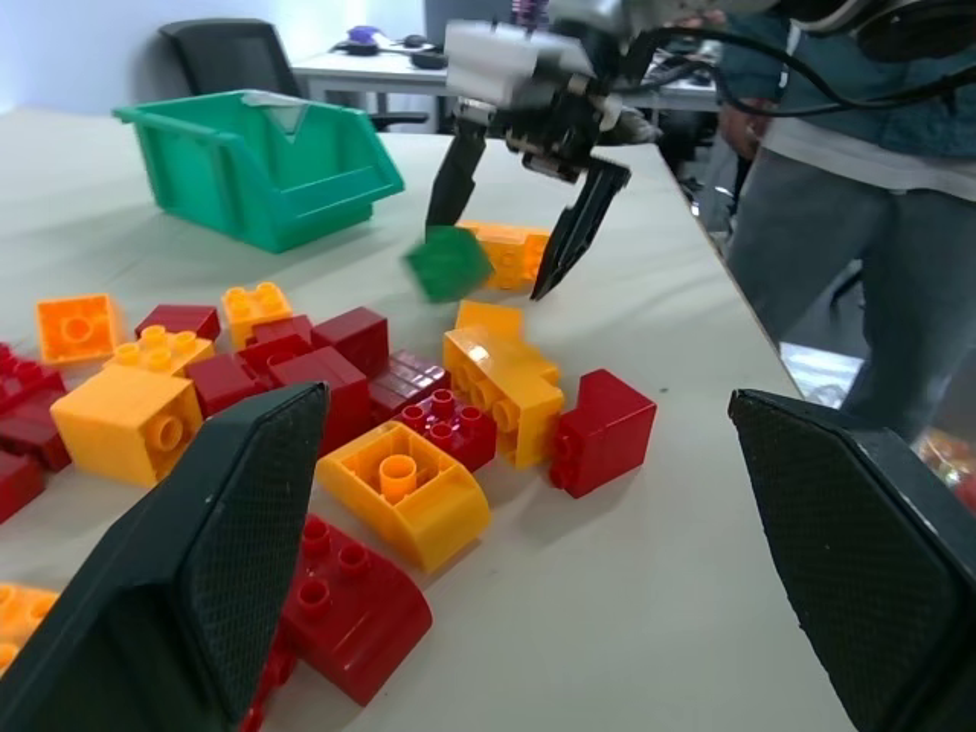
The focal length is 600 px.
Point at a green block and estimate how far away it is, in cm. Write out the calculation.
Pixel: (449, 263)
Endpoints: (418, 280), (478, 244)
Size in pixels = sqrt((478 - 418)^2 + (280 - 244)^2) = 70 px
True size ≈ 3.9 cm
Depth = focal length * true size / size in pixels = 600 * 3.9 / 70 = 33.4 cm
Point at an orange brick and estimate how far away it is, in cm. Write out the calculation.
Pixel: (80, 328)
Endpoints: (77, 298), (84, 360)
Size in pixels = sqrt((84 - 77)^2 + (360 - 298)^2) = 62 px
True size ≈ 3.0 cm
Depth = focal length * true size / size in pixels = 600 * 3.0 / 62 = 29.0 cm
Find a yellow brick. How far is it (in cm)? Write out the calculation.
Pixel: (127, 423)
Endpoints: (110, 478), (138, 370)
Size in pixels = sqrt((138 - 110)^2 + (478 - 370)^2) = 112 px
True size ≈ 4.1 cm
Depth = focal length * true size / size in pixels = 600 * 4.1 / 112 = 22.0 cm
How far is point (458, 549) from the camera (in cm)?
19.7
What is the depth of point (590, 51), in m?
0.277
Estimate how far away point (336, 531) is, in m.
0.177
